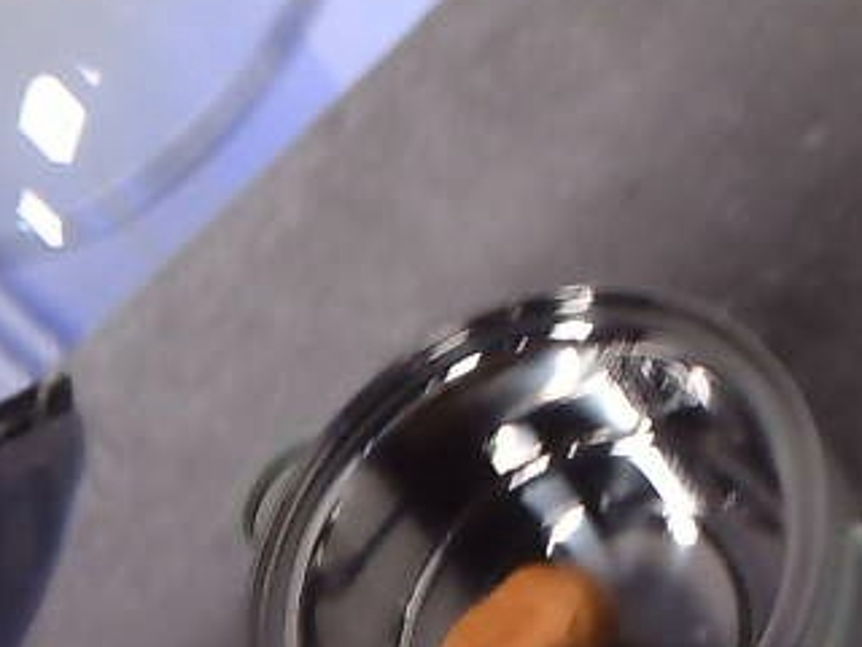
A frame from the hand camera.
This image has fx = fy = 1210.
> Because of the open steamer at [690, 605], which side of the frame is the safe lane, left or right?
Left.
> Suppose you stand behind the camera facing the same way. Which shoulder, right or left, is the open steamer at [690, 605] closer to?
Right.
